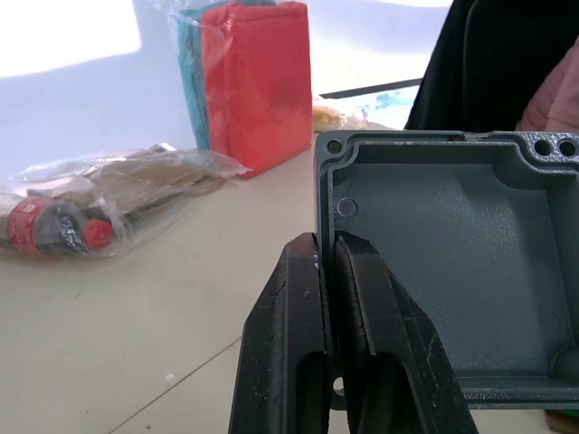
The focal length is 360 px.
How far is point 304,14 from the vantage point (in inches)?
19.02

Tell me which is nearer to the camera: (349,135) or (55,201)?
(349,135)

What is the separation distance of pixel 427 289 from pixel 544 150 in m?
0.053

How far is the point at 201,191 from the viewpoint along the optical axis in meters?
0.456

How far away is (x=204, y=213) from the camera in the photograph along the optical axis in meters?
0.439

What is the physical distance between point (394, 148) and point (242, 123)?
37.7cm

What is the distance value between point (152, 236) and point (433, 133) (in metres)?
0.353

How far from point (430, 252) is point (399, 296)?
4.3 centimetres

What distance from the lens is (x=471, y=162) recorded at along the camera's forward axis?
109 millimetres

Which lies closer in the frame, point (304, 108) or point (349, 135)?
point (349, 135)

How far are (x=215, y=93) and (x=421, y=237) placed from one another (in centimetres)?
39.6

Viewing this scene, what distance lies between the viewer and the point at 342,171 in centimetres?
9.8

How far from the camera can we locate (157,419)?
8.85 inches

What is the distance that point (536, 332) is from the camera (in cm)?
9.9

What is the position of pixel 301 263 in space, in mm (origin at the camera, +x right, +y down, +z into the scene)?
(2, 10, 75)

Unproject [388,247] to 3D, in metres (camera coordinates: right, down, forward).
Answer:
(0.029, 0.009, 0.104)

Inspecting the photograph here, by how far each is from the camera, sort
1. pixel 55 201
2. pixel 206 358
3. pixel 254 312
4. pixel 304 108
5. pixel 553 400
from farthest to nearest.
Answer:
pixel 304 108 → pixel 55 201 → pixel 206 358 → pixel 553 400 → pixel 254 312

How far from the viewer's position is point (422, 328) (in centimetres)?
6.2

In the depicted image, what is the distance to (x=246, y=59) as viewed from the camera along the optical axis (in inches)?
16.68

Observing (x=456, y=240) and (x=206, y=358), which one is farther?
(x=206, y=358)

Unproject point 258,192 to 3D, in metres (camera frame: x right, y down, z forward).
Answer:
(-0.044, -0.032, 0.485)

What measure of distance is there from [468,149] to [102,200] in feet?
1.262

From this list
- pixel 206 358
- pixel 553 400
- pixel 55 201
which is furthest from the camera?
pixel 55 201
